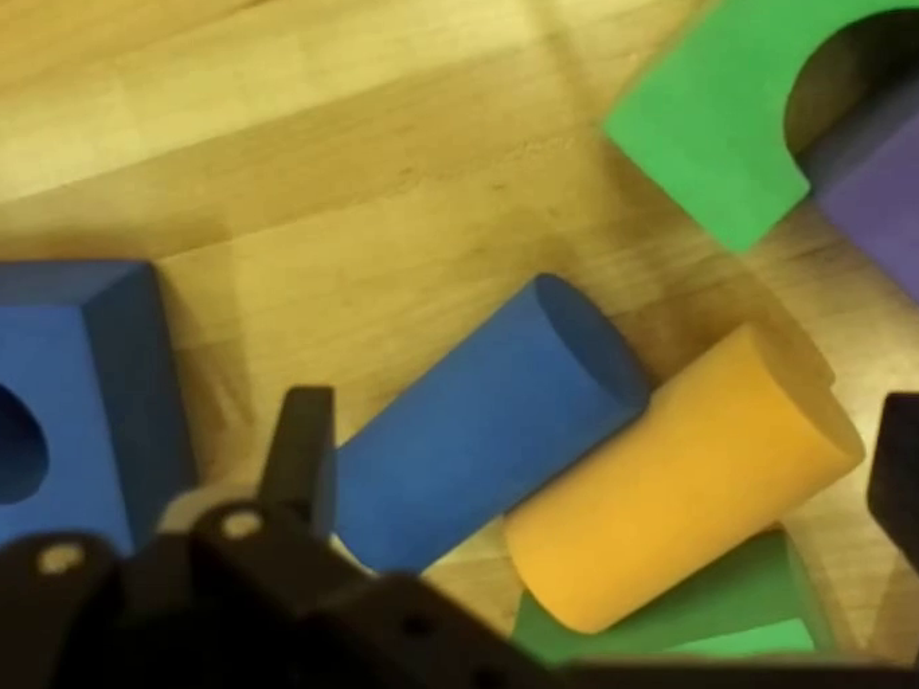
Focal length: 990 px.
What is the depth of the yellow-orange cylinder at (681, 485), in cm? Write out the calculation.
True size ~ 3.4 cm
Endpoints: (637, 421), (727, 551)
Apparent size = sqrt((727 - 637)**2 + (551 - 421)**2) = 158 px
Depth = focal length * true size / apparent size = 990 * 3.4 / 158 = 21.3 cm
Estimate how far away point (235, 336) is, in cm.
27.3
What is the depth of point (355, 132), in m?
0.243
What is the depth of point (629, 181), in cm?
23.2
